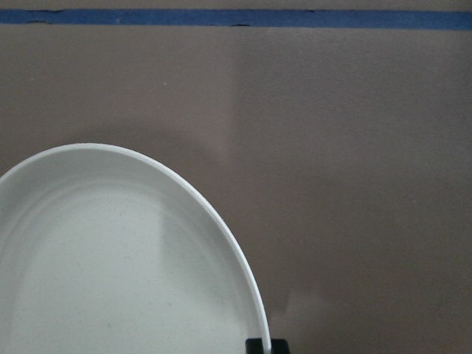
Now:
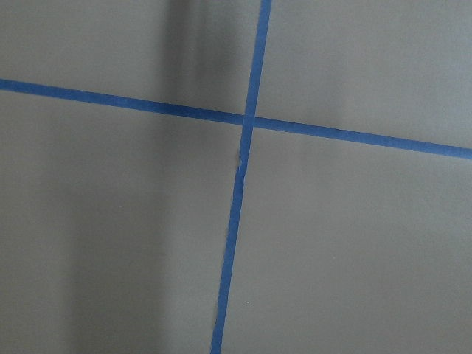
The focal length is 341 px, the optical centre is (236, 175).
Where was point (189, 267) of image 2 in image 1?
out of view
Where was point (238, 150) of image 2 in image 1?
out of view
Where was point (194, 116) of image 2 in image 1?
out of view
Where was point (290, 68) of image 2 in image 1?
out of view
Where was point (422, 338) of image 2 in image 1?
out of view
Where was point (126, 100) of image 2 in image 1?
[413, 17]
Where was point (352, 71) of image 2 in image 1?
out of view
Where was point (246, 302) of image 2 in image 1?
out of view
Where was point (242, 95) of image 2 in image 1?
out of view
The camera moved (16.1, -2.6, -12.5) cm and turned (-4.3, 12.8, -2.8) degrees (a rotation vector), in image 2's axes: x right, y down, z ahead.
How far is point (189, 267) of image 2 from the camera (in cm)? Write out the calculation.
Same point in image 1: out of view, so can't triangulate
Estimated depth ≈ 33.2 cm
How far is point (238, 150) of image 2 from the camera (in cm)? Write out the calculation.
Same point in image 1: out of view, so can't triangulate
Estimated depth ≈ 32.8 cm
